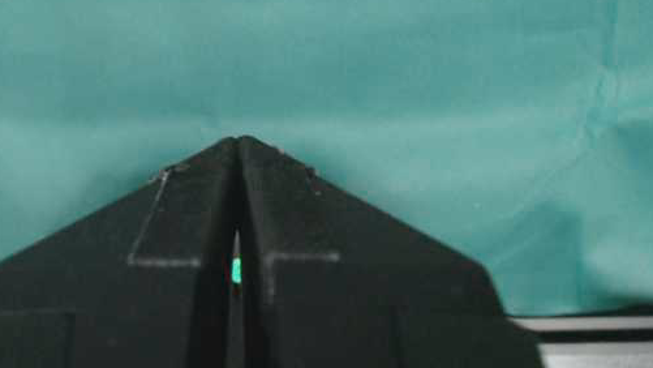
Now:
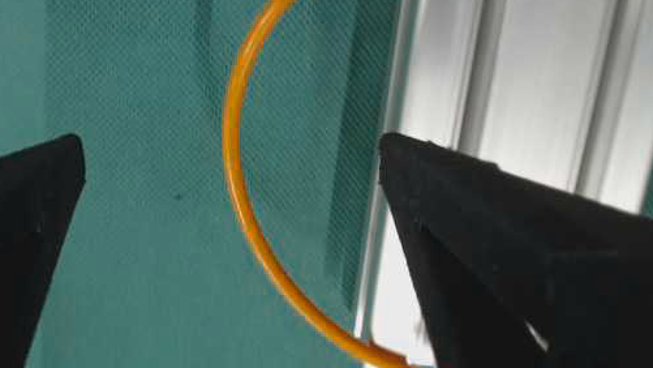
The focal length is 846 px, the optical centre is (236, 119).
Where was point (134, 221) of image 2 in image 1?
out of view
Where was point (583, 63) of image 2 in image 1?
out of view
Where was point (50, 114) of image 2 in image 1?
out of view
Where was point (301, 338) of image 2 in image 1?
out of view
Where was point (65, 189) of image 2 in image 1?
on the gripper
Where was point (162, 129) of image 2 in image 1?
out of view
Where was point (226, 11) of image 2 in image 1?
out of view
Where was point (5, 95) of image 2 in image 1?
out of view
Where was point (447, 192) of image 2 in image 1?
on the gripper
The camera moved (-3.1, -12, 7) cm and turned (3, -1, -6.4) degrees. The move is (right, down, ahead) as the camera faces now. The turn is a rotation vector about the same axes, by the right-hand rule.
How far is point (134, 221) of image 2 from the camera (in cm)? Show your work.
Same point in image 1: out of view, so can't triangulate
Depth ≈ 24.4 cm
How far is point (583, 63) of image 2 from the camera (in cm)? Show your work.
Same point in image 1: out of view, so can't triangulate
Depth ≈ 19.4 cm
